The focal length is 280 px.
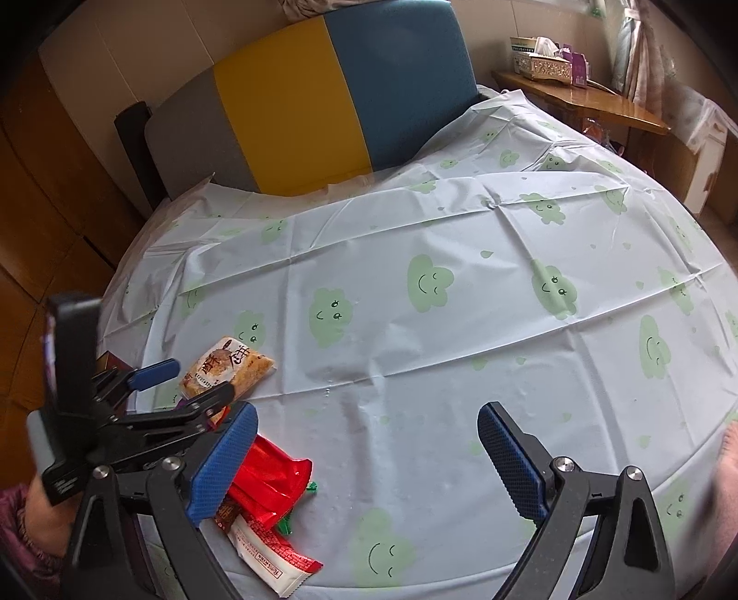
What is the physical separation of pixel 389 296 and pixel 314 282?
0.284 feet

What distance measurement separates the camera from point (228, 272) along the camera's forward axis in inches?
13.70

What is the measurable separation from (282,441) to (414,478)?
0.11 m

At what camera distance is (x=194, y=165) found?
0.73 meters

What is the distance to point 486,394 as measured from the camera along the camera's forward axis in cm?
19.4

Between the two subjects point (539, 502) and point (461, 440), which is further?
point (461, 440)

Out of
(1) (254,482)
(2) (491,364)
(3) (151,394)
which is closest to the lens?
(1) (254,482)

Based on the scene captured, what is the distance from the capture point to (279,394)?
0.24 meters

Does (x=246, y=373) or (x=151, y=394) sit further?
(x=151, y=394)

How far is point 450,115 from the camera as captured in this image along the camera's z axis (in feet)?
2.08

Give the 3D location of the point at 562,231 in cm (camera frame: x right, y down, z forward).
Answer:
(21.8, -10.2, 25.0)

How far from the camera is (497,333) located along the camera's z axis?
216 millimetres

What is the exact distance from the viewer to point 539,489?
0.06 metres

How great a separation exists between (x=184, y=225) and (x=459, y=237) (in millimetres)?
586

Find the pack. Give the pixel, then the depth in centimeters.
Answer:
(229, 372), 22.9 centimeters

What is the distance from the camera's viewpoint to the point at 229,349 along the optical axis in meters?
0.25

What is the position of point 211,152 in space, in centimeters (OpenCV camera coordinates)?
(-51.3, -56.0, 70.7)

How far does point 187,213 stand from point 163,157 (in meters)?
0.44
